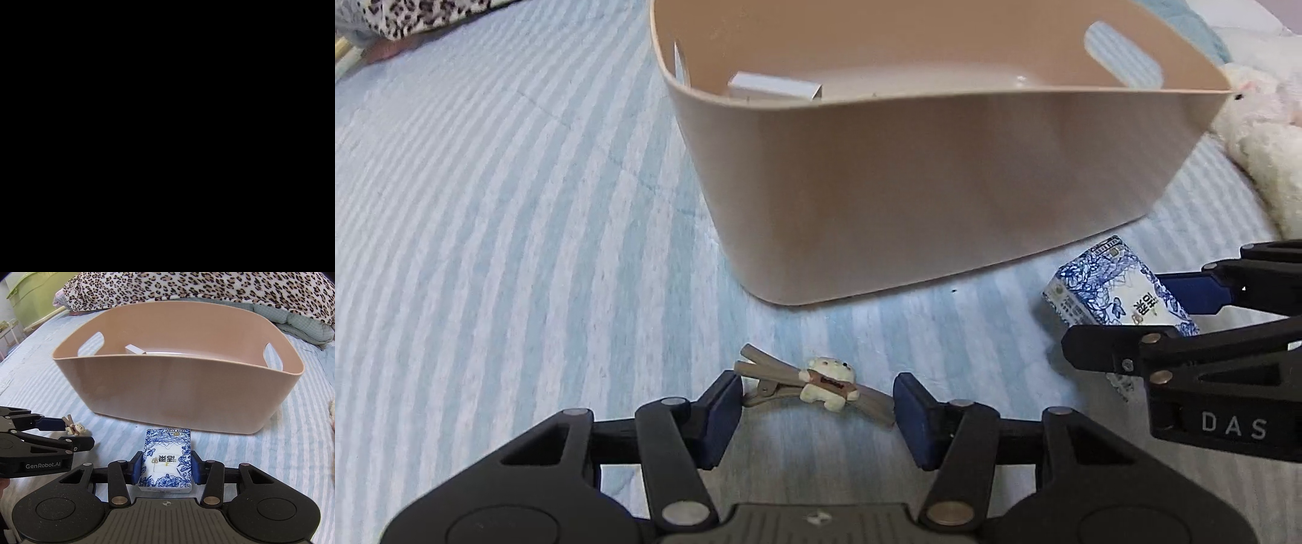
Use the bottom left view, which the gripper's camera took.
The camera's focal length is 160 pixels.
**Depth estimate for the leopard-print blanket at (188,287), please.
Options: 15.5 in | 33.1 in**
15.5 in

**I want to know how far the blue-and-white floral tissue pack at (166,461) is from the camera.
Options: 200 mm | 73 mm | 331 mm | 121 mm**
121 mm

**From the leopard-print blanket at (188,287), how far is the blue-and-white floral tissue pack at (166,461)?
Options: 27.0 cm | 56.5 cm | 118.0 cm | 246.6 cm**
56.5 cm

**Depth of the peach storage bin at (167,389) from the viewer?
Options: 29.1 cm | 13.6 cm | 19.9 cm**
13.6 cm

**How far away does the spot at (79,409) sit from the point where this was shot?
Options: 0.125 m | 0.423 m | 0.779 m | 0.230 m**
0.230 m

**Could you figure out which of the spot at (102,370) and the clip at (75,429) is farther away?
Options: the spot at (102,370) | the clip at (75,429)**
the clip at (75,429)

